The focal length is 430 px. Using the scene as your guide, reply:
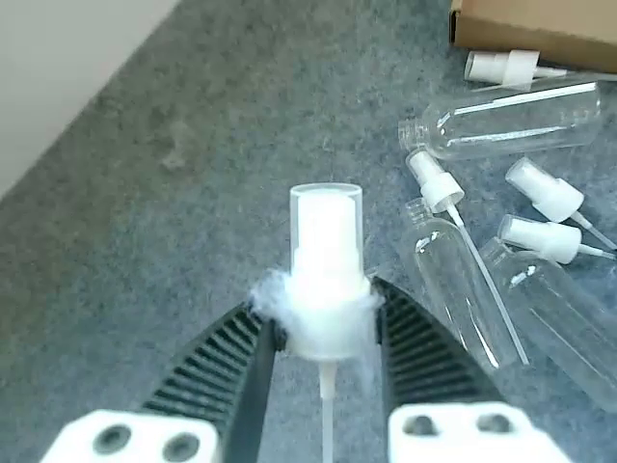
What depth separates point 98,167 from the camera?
0.392 m

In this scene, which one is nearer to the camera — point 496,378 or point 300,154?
point 496,378

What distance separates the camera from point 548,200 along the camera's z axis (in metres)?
0.262

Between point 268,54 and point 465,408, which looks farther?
point 268,54

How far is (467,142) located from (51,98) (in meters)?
0.343

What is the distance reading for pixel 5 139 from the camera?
380 millimetres

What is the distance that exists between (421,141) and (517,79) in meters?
0.068

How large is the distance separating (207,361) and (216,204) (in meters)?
0.264

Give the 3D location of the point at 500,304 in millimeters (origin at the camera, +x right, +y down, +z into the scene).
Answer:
(124, 47, 282)

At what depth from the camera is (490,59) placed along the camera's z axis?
0.280 m

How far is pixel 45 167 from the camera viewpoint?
0.411m

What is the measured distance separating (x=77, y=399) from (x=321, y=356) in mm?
354

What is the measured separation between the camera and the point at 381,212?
310mm

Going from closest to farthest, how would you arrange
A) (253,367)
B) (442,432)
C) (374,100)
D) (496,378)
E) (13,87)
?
1. (442,432)
2. (253,367)
3. (496,378)
4. (374,100)
5. (13,87)

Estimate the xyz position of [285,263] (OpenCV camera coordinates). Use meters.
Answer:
(-0.017, 0.025, 0.330)

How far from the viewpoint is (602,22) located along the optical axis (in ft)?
0.818

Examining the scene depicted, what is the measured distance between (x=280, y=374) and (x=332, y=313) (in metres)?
0.232

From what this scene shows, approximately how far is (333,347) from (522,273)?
8.33 inches

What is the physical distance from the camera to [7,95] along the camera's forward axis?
0.351m

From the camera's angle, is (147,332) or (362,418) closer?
(362,418)

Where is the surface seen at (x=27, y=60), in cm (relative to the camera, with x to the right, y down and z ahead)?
(-21.8, -13.3, 33.8)

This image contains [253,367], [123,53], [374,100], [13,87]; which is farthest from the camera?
[123,53]

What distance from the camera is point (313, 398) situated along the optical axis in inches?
12.40
